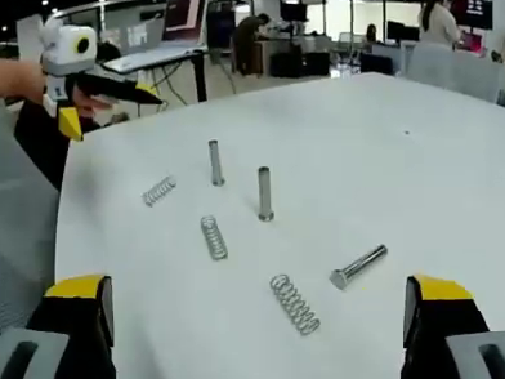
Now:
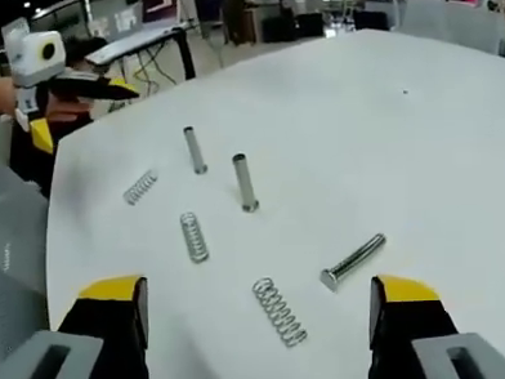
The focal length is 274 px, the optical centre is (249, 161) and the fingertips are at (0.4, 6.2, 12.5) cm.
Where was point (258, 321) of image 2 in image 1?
[274, 312]
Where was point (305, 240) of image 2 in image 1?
[317, 247]
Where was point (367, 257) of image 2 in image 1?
[371, 264]
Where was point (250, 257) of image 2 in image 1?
[266, 257]
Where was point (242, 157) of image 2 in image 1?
[266, 170]
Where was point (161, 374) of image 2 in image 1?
[181, 357]
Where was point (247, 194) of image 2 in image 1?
[266, 204]
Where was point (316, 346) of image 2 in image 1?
[326, 336]
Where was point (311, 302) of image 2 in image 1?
[322, 297]
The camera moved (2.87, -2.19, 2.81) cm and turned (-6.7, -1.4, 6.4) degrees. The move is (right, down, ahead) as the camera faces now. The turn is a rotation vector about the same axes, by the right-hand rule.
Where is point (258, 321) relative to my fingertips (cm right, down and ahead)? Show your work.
Match in image 1: (274, 312)
Lens distortion: noticeable, but triangulation still works here
With the camera's turn undone = (274, 312) rotated by (6.7, 1.4, -6.4) degrees = (293, 269)
Disparity in y = 269 - 321 = -52 px
Pixels from centre = 269 - 161 = 108 px
Depth = (focal length * move down - pixels from centre * move ahead) / disparity = (274 * (-2.19) - 108 * 2.81) / (-52) = (-600.06 - 303.48) / (-52) = -903.54 / (-52) = 17.4 cm
Right of the camera ≈ 0.6 cm
Down from the camera ≈ 11.6 cm
From the fingertips = (right, down, depth) - fingertips = (0.6, 11.6, 17.4) - (0.4, 6.2, 12.5) = (0.2, 5.4, 4.9) cm
Is that point where the fingertips would close? no
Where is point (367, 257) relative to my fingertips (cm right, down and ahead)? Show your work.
Match in image 1: (371, 264)
Lens distortion: noticeable, but triangulation still works here
With the camera's turn undone = (371, 264) rotated by (6.7, 1.4, -6.4) degrees = (384, 216)
Disparity in y = 216 - 257 = -41 px
Pixels from centre = 216 - 161 = 55 px
Depth = (focal length * move down - pixels from centre * move ahead) / disparity = (274 * (-2.19) - 55 * 2.81) / (-41) = (-600.06 - 154.55) / (-41) = -754.61 / (-41) = 18.4 cm
Right of the camera ≈ 8.9 cm
Down from the camera ≈ 7.3 cm
From the fingertips = (right, down, depth) - fingertips = (8.9, 7.3, 18.4) - (0.4, 6.2, 12.5) = (8.5, 1.1, 5.9) cm
Is that point where the fingertips would close? no
